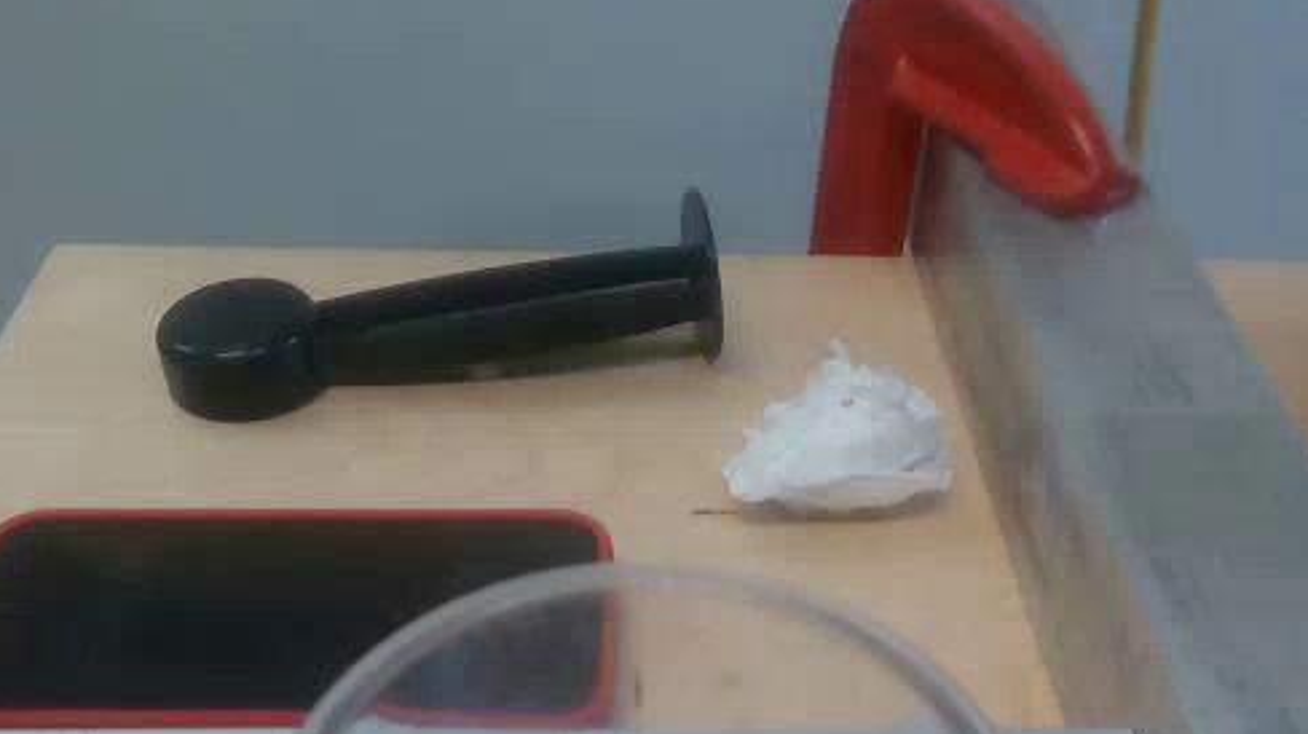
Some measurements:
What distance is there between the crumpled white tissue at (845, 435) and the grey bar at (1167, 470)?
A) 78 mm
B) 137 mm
A)
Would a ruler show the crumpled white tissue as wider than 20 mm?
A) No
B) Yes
B)
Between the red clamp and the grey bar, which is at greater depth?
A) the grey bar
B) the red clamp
B)
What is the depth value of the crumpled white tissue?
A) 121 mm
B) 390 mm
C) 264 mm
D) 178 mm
B)
